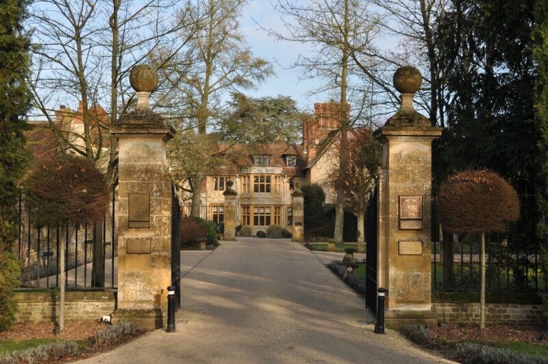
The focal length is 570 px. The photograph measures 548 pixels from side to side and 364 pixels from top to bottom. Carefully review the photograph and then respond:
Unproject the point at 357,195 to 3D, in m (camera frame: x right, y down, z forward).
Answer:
(4.58, 0.75, 30.89)

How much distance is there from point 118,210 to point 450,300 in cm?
564

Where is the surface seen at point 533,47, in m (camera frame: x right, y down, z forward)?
(4.01, -2.07, 8.72)

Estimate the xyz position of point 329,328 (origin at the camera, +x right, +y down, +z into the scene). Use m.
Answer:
(0.88, 2.33, 9.01)

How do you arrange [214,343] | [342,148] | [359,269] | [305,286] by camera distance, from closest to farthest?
[214,343] < [305,286] < [359,269] < [342,148]

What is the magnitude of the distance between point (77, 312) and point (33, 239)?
858 centimetres

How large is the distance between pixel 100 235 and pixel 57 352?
515cm

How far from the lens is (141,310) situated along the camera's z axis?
9.05m

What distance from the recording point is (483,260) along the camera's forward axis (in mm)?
8633

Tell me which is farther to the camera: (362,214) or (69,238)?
(362,214)

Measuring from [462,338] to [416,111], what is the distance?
11.9 ft

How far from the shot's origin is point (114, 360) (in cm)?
707

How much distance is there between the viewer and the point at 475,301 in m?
9.20

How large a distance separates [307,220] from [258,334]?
33997mm

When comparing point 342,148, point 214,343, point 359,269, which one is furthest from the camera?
point 342,148

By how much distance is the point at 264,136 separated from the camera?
32.8 m

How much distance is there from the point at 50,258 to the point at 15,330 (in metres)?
9.97

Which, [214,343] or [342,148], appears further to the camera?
[342,148]

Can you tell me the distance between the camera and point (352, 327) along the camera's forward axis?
30.0ft

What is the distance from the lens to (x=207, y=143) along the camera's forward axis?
2798 cm

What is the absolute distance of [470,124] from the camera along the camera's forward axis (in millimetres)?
10219

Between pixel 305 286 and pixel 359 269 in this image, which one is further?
pixel 359 269

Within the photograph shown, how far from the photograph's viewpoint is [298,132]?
37.2 meters
